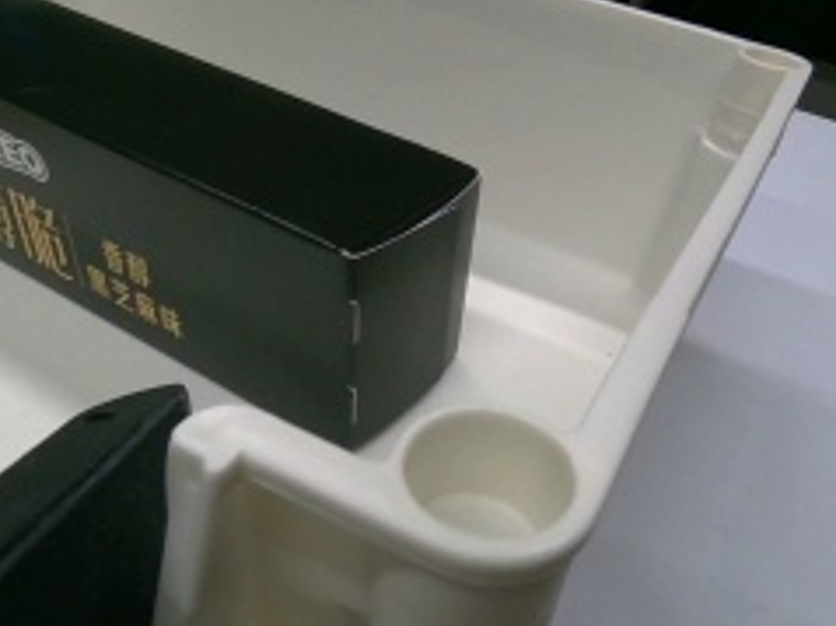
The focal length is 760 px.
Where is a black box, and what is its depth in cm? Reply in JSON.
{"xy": [127, 201], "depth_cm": 16.3}
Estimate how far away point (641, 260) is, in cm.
24.4
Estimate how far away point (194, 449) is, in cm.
6.5
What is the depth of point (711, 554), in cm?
17.3
